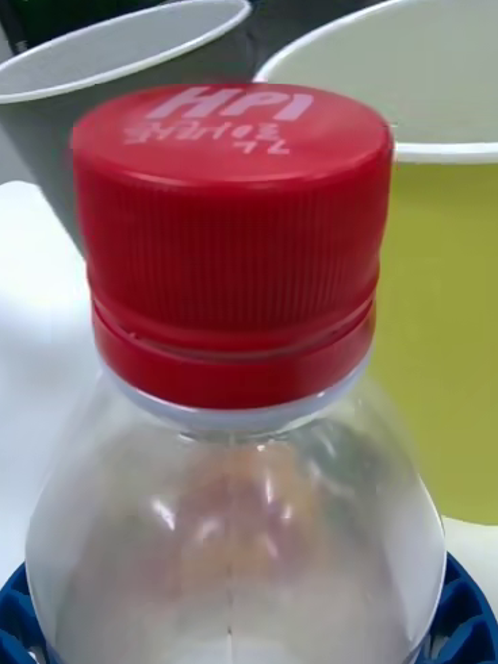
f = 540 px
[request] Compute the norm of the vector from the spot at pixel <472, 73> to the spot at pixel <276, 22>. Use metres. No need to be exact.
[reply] 2.09
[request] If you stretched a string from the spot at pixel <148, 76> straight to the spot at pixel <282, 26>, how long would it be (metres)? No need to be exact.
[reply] 2.05
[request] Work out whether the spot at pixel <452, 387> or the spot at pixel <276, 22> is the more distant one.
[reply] spot at pixel <276, 22>
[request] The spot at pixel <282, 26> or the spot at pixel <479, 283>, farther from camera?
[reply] spot at pixel <282, 26>
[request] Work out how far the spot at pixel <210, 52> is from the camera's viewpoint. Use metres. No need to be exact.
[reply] 0.34
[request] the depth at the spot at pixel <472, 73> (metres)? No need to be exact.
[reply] 0.30
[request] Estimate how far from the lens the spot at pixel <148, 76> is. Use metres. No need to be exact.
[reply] 0.32
